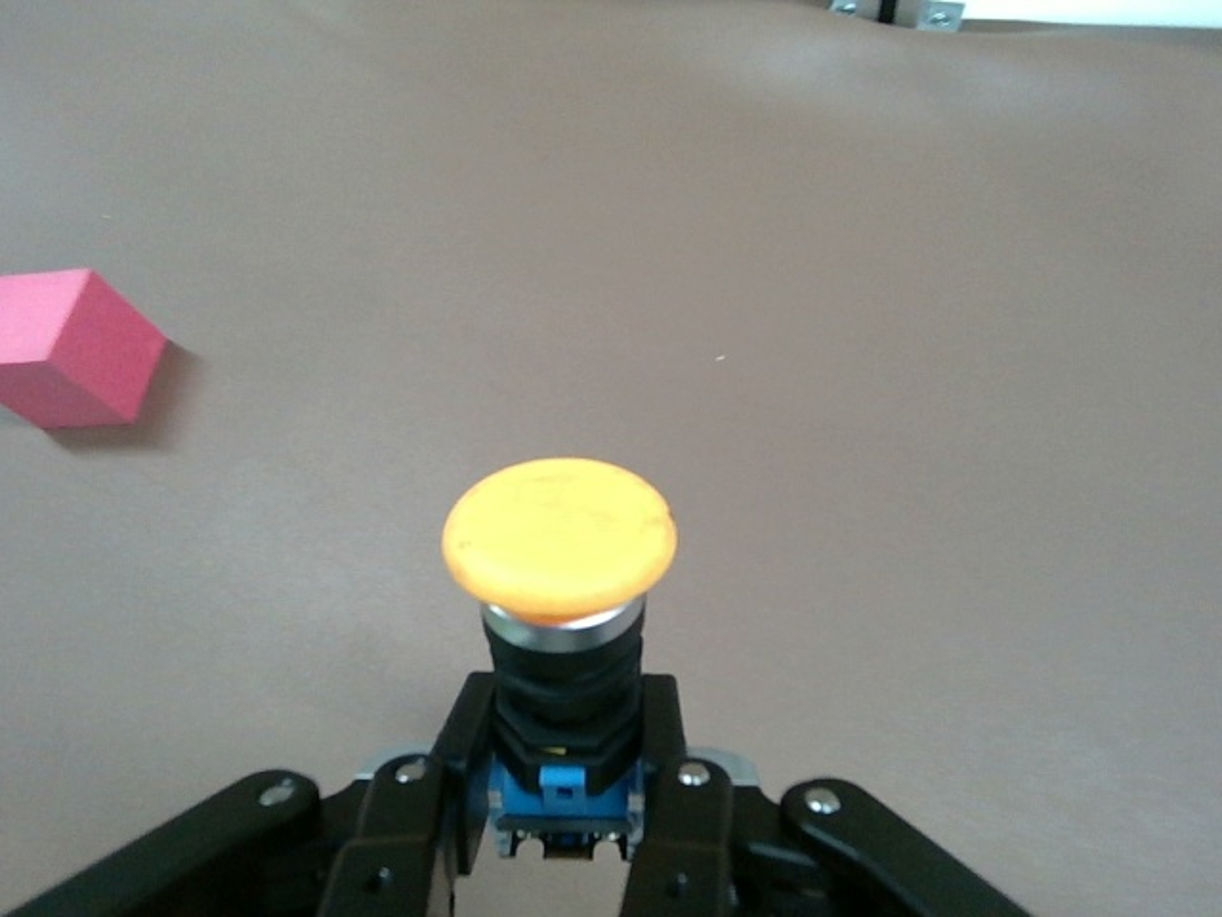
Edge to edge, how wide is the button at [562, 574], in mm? Probably around 37 millimeters.
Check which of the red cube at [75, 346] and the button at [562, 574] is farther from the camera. The farther one is the red cube.
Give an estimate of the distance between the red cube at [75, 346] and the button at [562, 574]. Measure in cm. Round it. approx 37 centimeters
